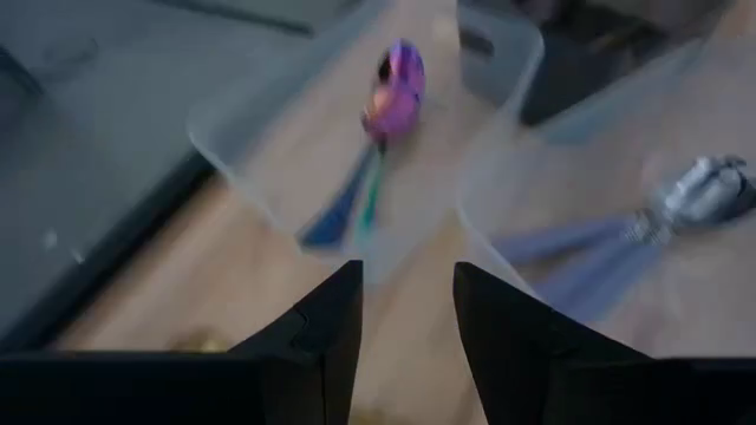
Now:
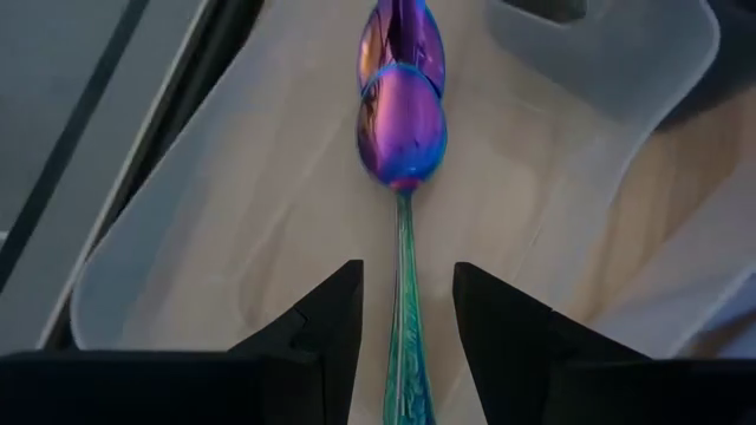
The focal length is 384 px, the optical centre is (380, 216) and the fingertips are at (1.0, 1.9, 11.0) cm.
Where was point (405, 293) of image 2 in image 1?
[368, 186]
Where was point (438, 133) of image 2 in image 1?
[410, 114]
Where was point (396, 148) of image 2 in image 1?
[380, 117]
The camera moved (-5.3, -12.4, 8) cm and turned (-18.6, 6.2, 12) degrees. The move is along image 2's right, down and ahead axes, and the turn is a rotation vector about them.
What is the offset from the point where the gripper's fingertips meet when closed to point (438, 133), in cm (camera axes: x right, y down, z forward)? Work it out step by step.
In image 1: (410, 114)
Lens distortion: small
Corrected for the turn = (410, 114) rotated by (18.6, -6.2, -12) degrees = (330, -37)
Parallax in y = -37 - 133 = -170 px
Pixels from centre = -37 - 216 = -253 px
Depth = (focal length * move down - pixels from centre * move ahead) / parallax = (384 * (-12.4) - (-253) * 8) / (-170) = (-4761.6 - (-2024)) / (-170) = -2737.6 / (-170) = 16.1 cm
Right of the camera = (x - centre x) * depth / focal length = (438 - 380) * 16.1 / 384 = 2.4 cm
Down from the camera = (y - centre y) * depth / focal length = (133 - 216) * 16.1 / 384 = -3.5 cm
From the fingertips = (right, down, depth) - fingertips = (2.4, -3.5, 16.1) - (1.0, 1.9, 11.0) = (1.4, -5.4, 5.1) cm
Between the fingers? no
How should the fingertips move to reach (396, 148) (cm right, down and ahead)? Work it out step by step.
In image 1: (380, 117)
Lens distortion: small
Corrected for the turn = (380, 117) rotated by (18.6, -6.2, -12) degrees = (296, -27)
Parallax in y = -27 - 148 = -175 px
Pixels from centre = -27 - 216 = -243 px
Depth = (focal length * move down - pixels from centre * move ahead) / parallax = (384 * (-12.4) - (-243) * 8) / (-175) = (-4761.6 - (-1944)) / (-175) = -2817.6 / (-175) = 16.1 cm
Right of the camera = (x - centre x) * depth / focal length = (396 - 380) * 16.1 / 384 = 0.7 cm
Down from the camera = (y - centre y) * depth / focal length = (148 - 216) * 16.1 / 384 = -2.9 cm
From the fingertips = (right, down, depth) - fingertips = (0.7, -2.9, 16.1) - (1.0, 1.9, 11.0) = (-0.3, -4.8, 5.1) cm
Between the fingers? no
